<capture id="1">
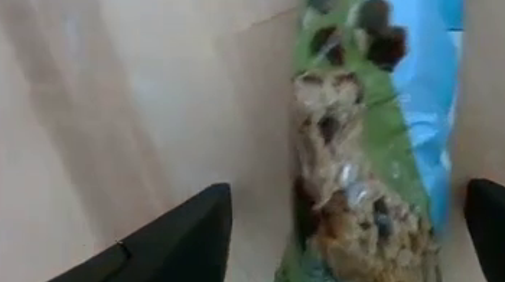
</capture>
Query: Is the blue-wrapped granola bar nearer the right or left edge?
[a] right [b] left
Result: [a] right
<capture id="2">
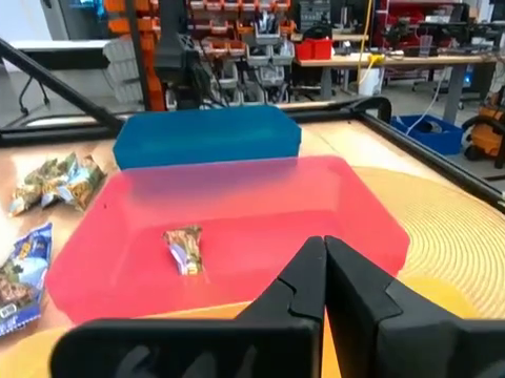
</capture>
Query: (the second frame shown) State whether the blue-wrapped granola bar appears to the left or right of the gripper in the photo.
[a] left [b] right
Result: [a] left
